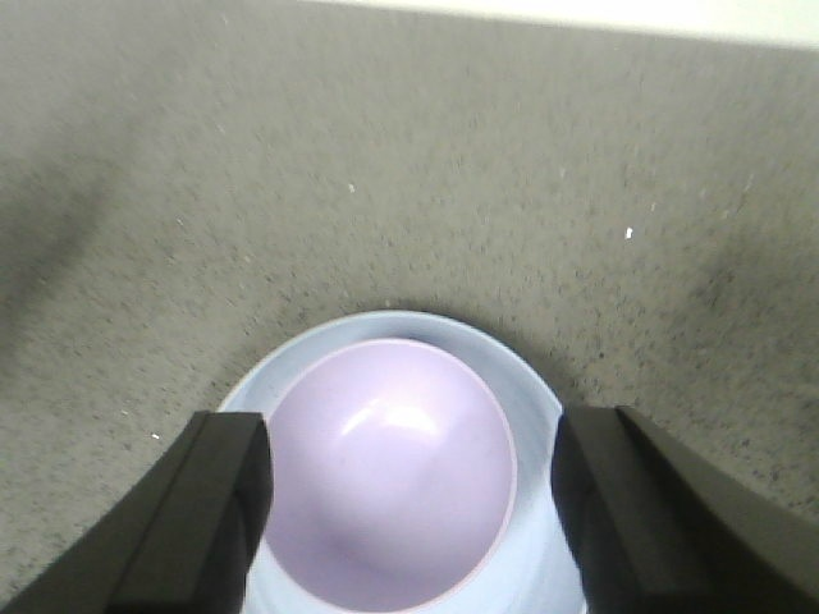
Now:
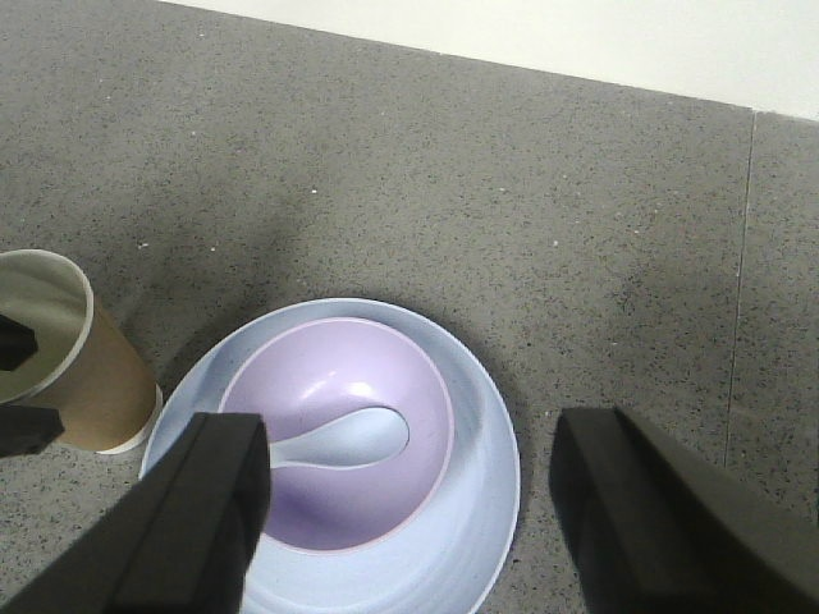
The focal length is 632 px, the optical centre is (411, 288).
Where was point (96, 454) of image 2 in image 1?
hidden
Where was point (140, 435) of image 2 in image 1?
hidden
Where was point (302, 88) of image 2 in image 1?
[334, 70]
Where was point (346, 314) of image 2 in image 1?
[390, 331]
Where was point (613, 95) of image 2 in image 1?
[690, 49]
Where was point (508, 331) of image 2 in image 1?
[576, 341]
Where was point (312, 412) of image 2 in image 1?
[357, 446]
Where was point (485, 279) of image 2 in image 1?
[547, 280]
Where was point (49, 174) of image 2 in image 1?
[77, 185]
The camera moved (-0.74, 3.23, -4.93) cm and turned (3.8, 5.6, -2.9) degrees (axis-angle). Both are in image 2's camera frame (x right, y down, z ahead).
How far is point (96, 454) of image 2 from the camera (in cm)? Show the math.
Match in image 1: hidden, so can't triangulate
Estimated depth ≈ 40.9 cm
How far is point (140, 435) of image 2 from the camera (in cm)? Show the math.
Match in image 1: hidden, so can't triangulate
Estimated depth ≈ 40.8 cm
